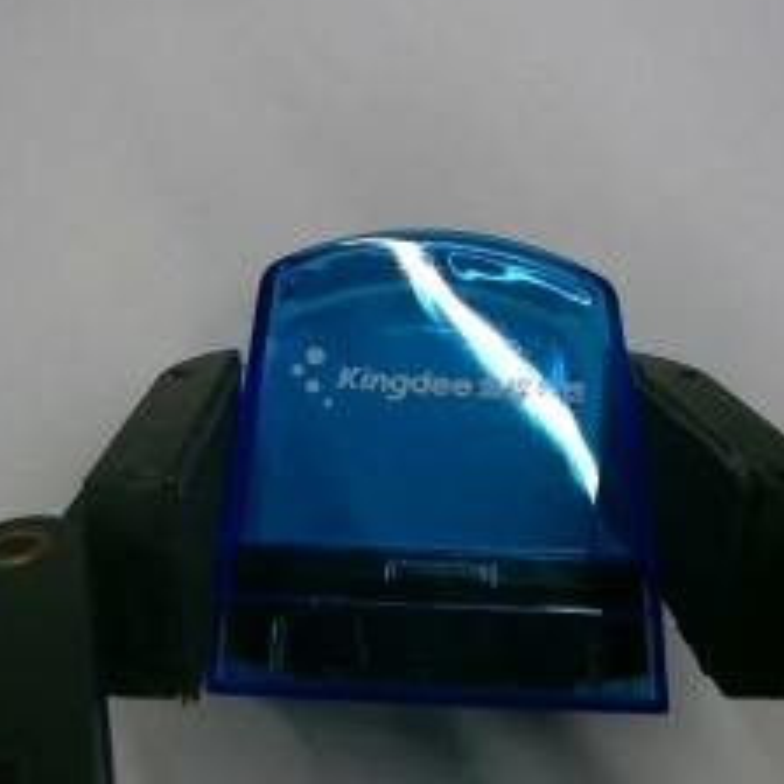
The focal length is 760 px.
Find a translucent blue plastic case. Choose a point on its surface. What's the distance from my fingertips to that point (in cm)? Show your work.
Where the fingertips would meet: at (422, 407), depth: about 11.2 cm
Translucent blue plastic case: at (439, 572), depth: about 7.6 cm
Forward = object depth - fingertip depth = 7.6 - 11.2 = -3.6 cm
Right of the fingertips: about -0.1 cm
Down from the fingertips: about 1.4 cm
Straight-line distance = sqrt(forward^2 + right^2 + down^2) = sqrt((-3.6)^2 + (-0.1)^2 + 1.4^2) = 3.9 cm
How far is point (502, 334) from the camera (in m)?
0.086
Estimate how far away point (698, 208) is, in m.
0.129
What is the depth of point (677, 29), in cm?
14.2
